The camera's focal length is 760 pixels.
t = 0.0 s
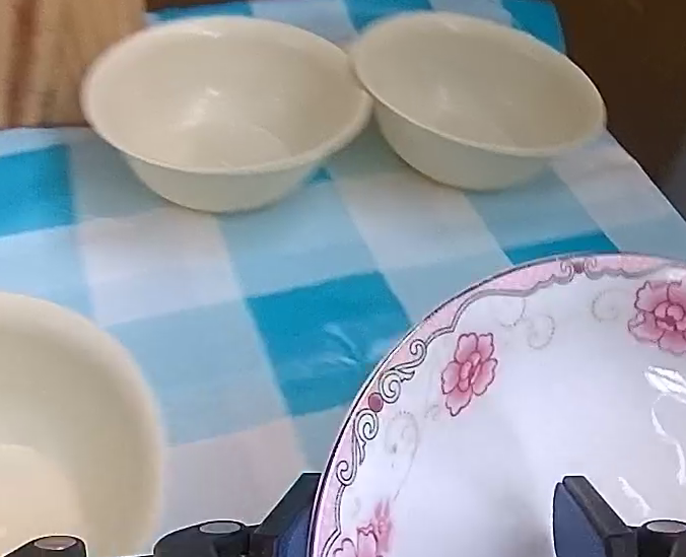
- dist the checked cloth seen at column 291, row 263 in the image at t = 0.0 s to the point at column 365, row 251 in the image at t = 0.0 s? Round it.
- About 3cm.
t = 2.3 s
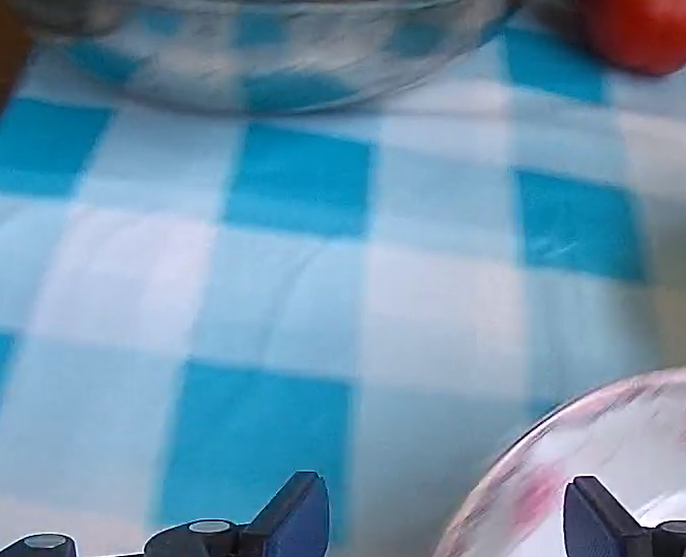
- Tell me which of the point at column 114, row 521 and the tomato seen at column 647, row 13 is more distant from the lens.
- The tomato seen at column 647, row 13.
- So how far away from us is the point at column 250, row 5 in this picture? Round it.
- About 23cm.
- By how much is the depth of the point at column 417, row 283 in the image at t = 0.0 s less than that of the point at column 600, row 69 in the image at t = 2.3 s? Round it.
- 7cm.
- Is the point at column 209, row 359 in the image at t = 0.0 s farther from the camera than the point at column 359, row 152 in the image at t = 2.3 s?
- No.
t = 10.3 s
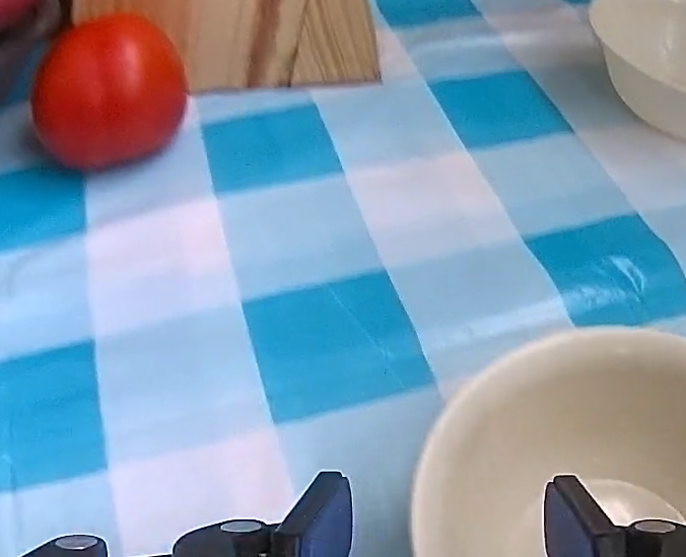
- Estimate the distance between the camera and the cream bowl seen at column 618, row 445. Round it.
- About 19cm.
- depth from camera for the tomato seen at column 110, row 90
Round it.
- About 30cm.
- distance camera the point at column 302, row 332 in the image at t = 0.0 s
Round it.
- About 27cm.
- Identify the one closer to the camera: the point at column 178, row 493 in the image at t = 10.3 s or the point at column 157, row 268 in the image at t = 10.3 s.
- The point at column 178, row 493 in the image at t = 10.3 s.
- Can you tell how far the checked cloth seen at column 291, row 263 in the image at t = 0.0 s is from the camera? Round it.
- About 30cm.
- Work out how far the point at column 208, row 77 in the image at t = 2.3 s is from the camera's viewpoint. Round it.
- About 27cm.
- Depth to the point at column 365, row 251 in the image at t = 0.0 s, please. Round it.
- About 31cm.
